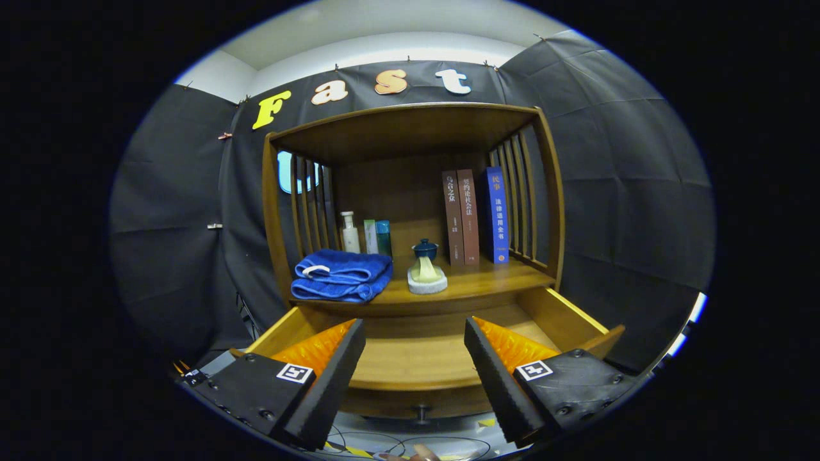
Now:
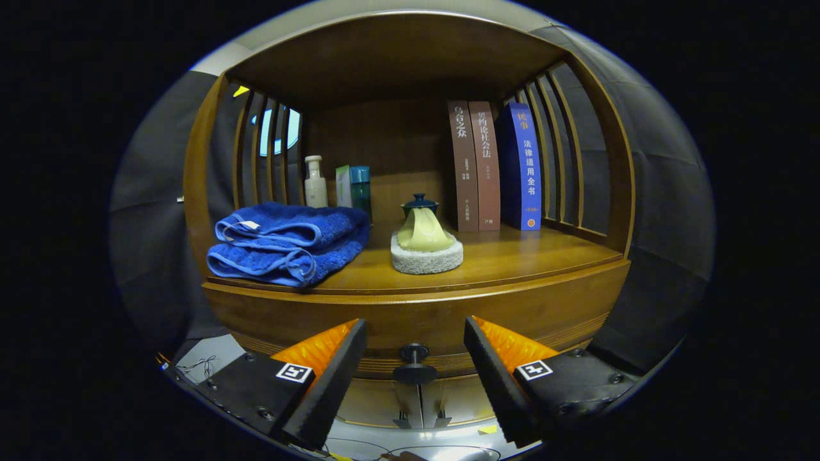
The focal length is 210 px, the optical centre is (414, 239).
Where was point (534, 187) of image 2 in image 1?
[503, 233]
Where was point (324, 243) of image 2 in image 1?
[372, 279]
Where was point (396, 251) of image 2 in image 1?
[411, 282]
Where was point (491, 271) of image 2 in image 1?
[461, 292]
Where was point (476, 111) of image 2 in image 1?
[462, 178]
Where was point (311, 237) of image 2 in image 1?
[366, 276]
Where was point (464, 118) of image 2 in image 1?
[453, 185]
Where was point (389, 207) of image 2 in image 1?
[403, 247]
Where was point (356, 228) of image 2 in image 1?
[386, 267]
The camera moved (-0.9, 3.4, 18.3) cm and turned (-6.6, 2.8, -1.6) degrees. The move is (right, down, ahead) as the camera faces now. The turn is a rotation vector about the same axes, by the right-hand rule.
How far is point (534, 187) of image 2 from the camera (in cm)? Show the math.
Same point in image 1: (503, 233)
Lens distortion: too large to triangulate
Estimated depth ~ 30.1 cm
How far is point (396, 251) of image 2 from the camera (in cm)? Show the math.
Same point in image 1: (411, 282)
Lens distortion: small
Corrected for the turn = (411, 282) rotated by (6.6, -2.8, 1.6) degrees = (400, 257)
Disparity in y = 257 - 251 = 6 px, too small to triangulate
Estimated depth ~ 19.9 cm
